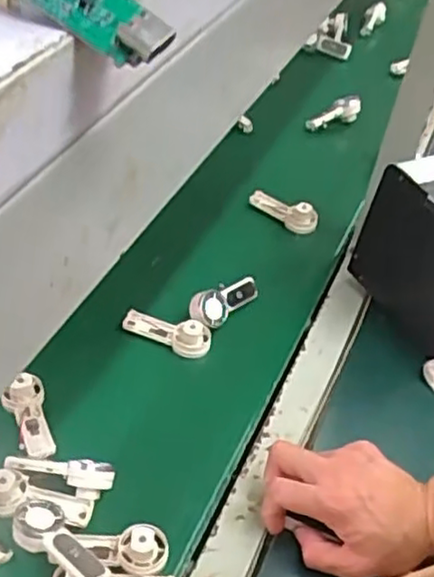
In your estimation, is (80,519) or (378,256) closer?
(80,519)

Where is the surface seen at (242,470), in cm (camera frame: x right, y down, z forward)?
(2.4, 16.5, 59.9)

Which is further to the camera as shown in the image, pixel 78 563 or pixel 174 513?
pixel 174 513

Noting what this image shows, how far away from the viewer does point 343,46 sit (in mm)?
1326

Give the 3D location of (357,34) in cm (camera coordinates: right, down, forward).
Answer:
(26.7, -48.1, 141.3)

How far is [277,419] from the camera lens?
0.648m

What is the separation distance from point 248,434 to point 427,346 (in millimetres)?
227

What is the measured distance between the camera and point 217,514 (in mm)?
560

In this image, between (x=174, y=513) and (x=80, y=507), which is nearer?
(x=80, y=507)

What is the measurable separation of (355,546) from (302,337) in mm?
284

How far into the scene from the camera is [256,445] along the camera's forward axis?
0.618 meters

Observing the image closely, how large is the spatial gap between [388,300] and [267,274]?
0.576 ft

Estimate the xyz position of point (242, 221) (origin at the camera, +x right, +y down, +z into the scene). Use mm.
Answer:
(33, -87, 933)

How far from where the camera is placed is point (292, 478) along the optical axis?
541 millimetres

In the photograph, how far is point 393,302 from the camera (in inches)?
30.04

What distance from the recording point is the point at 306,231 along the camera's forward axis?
2.957 ft

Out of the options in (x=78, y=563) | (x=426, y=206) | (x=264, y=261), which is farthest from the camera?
(x=264, y=261)

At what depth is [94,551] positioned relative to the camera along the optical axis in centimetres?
51.7

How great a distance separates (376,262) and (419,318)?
0.253ft

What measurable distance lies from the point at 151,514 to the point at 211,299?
0.234 m

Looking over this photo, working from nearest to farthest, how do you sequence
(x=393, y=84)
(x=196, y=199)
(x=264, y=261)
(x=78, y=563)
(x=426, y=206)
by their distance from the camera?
1. (x=78, y=563)
2. (x=426, y=206)
3. (x=264, y=261)
4. (x=196, y=199)
5. (x=393, y=84)

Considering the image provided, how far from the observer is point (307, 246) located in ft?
2.977

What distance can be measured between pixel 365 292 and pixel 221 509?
1.105 feet
